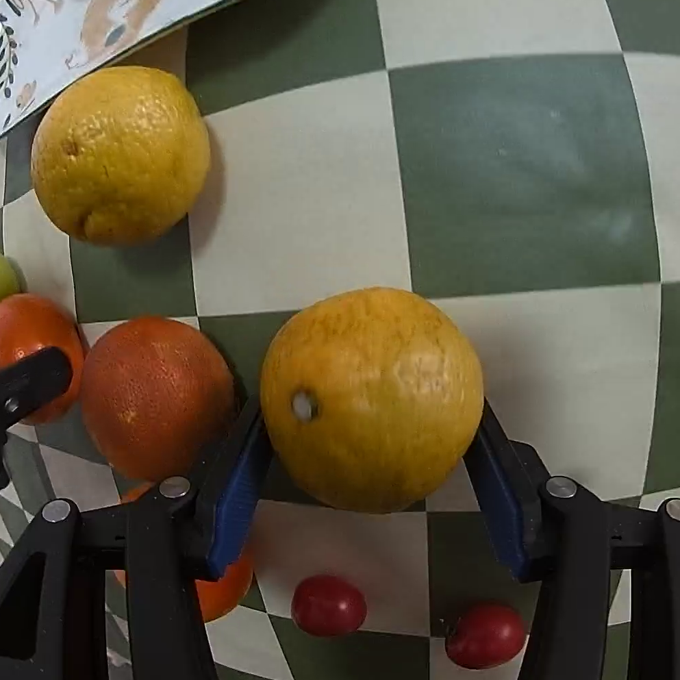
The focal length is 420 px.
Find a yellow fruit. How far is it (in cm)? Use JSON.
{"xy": [370, 386], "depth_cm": 8.1}
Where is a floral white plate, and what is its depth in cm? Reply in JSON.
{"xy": [55, 24], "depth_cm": 15.4}
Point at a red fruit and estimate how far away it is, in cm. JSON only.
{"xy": [329, 605], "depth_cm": 12.8}
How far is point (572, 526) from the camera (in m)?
0.062
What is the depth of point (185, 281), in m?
0.149
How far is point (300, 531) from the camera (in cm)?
14.8
